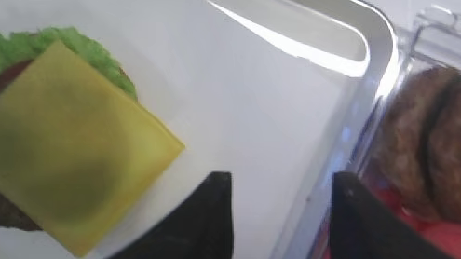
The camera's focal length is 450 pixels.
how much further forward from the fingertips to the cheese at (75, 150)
around 4.9 in
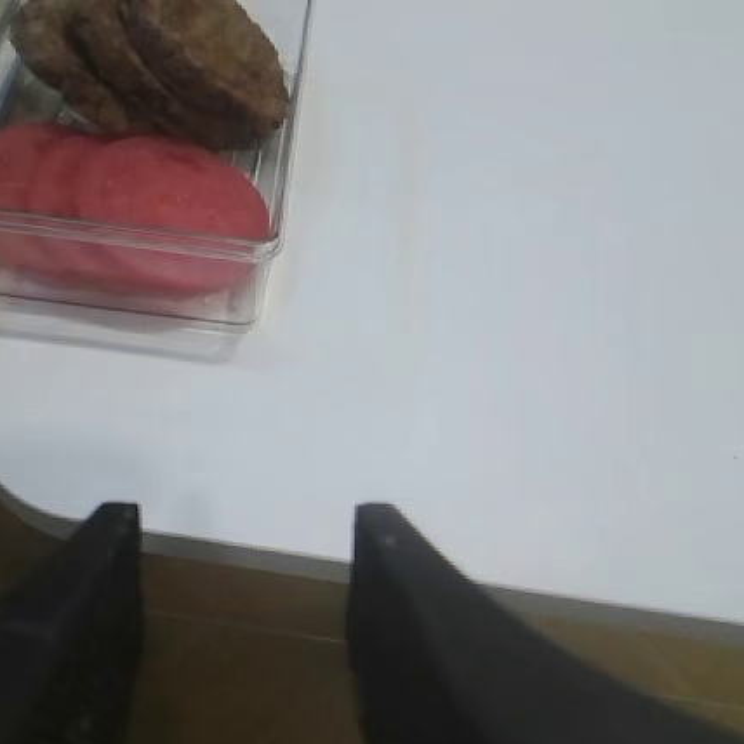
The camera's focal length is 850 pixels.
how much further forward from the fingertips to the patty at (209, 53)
around 11.9 in
